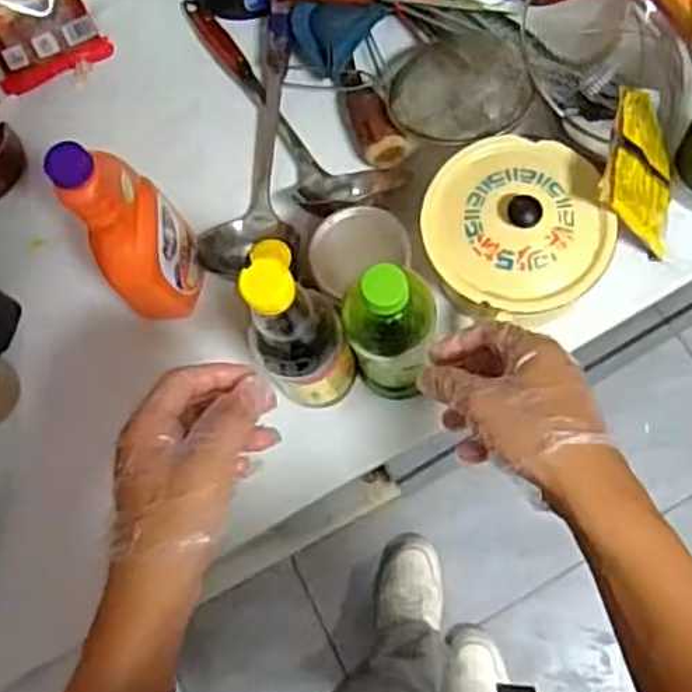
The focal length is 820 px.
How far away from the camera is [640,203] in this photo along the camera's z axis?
640 mm

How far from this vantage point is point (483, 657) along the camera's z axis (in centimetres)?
133.6

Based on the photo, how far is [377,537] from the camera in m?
1.501

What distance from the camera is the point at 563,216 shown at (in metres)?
0.631

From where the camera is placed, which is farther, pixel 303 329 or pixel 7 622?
pixel 7 622

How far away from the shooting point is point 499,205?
0.628 m

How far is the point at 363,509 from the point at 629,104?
1.021m

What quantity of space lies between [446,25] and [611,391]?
891 millimetres

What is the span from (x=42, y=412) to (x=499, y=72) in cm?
51.2

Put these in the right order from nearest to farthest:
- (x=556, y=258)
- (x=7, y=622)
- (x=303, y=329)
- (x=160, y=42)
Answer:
(x=303, y=329) → (x=556, y=258) → (x=7, y=622) → (x=160, y=42)

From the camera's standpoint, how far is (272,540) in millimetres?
1474

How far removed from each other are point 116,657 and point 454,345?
0.846ft

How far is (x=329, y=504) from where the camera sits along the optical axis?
1487mm

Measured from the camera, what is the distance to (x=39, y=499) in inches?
29.85

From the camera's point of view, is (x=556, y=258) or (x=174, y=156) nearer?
(x=556, y=258)

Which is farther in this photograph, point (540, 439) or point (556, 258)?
point (556, 258)

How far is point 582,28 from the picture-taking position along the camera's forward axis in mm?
766

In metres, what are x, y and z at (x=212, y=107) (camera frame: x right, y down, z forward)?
(-0.136, -0.244, 0.811)

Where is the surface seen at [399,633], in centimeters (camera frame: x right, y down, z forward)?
(8.4, 43.4, 131.7)

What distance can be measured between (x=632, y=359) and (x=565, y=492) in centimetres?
112.9

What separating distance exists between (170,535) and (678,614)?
246 mm

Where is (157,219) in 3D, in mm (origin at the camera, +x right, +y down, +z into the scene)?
(-152, -104, 654)

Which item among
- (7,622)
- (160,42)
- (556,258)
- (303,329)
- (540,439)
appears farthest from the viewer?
(160,42)
